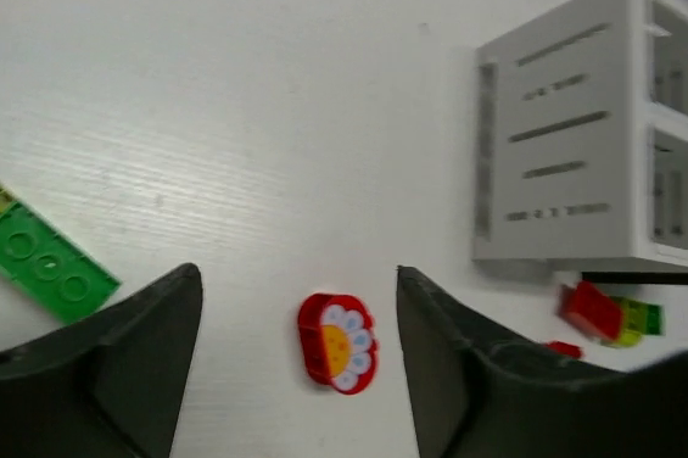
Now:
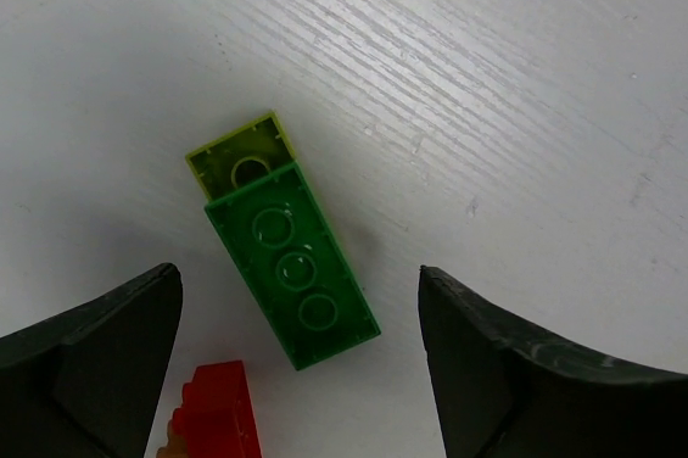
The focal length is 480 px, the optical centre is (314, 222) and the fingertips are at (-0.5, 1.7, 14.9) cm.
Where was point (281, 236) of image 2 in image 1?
[28, 249]
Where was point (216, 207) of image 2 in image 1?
out of view
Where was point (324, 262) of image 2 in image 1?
[66, 255]
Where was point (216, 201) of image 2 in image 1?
out of view
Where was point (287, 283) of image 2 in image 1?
[45, 275]
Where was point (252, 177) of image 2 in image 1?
out of view
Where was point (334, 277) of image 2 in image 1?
[77, 262]
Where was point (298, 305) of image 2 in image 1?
[60, 287]
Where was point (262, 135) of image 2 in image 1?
out of view
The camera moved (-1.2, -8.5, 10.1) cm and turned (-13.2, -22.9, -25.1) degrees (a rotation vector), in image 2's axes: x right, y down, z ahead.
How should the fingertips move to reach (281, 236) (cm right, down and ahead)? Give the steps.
In image 1: (28, 249)
Lens distortion: small
With the camera's turn undone = (28, 249) rotated by (13.2, 22.9, 25.1) degrees = (274, 70)
Shift in y = 70 - 236 = -166 px
Pixels from centre = 70 - 222 = -152 px
Depth = (focal length * move down - pixels from centre * move ahead) / shift = (480 * (-8.5) - (-152) * 10.1) / (-166) = (-4080 - (-1535.2)) / (-166) = -2544.8 / (-166) = 15.3 cm
Right of the camera = (x - centre x) * depth / focal length = (281 - 314) * 15.3 / 480 = -1.1 cm
Down from the camera = (y - centre y) * depth / focal length = (236 - 222) * 15.3 / 480 = 0.4 cm
From the fingertips = (right, down, depth) - fingertips = (-1.1, 0.4, 15.3) - (-0.5, 1.7, 14.9) = (-0.6, -1.3, 0.4) cm
Would closing now pinch that exact spot? maybe
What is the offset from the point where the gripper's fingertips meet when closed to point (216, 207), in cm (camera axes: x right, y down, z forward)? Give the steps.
In image 1: out of view, so can't triangulate
Estimated depth: about 14.5 cm
Right of the camera = (x - centre x) * depth / focal length = (216 - 314) * 14.5 / 480 = -3.0 cm
Down from the camera = (y - centre y) * depth / focal length = (207 - 222) * 14.5 / 480 = -0.5 cm
From the fingertips = (right, down, depth) - fingertips = (-3.0, -0.5, 14.5) - (-0.5, 1.7, 14.9) = (-2.5, -2.2, -0.4) cm
Would closing now pinch that exact spot? maybe
